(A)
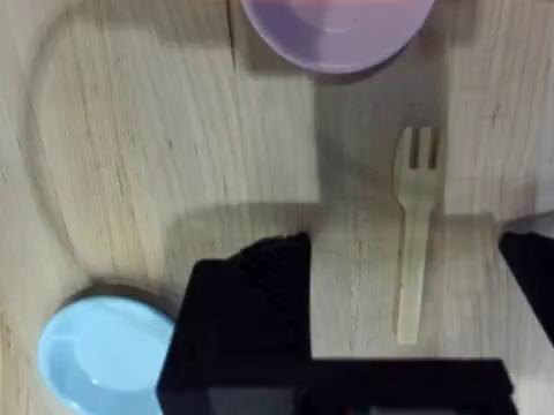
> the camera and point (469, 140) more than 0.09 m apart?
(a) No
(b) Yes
b
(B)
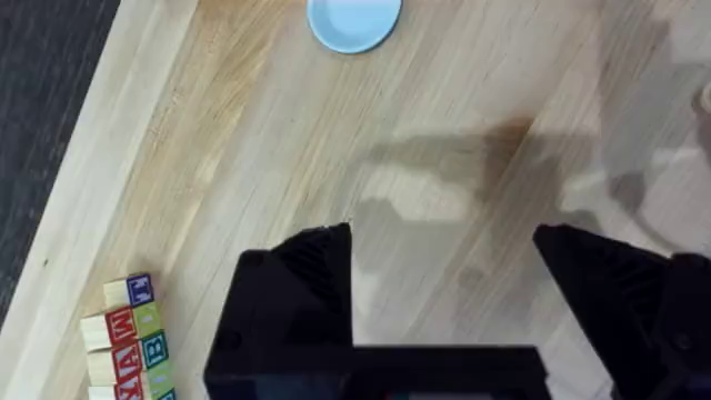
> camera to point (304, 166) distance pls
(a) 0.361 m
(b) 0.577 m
a
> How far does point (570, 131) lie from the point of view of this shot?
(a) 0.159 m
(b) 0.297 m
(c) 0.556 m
b
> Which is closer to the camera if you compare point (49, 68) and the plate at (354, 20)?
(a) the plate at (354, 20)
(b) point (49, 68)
a
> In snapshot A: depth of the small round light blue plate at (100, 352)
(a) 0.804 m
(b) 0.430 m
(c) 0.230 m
c
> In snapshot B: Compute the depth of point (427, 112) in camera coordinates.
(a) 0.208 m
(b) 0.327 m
b
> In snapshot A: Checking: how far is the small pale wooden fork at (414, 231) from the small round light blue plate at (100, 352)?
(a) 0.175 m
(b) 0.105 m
a
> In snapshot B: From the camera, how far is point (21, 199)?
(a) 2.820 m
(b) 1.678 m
b
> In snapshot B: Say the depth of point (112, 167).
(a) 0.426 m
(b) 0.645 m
a
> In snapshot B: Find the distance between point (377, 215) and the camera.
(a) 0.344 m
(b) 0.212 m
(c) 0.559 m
a
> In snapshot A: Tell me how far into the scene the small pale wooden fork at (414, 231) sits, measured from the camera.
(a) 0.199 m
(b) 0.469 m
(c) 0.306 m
a
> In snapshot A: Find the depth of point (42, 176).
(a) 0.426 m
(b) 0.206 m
b
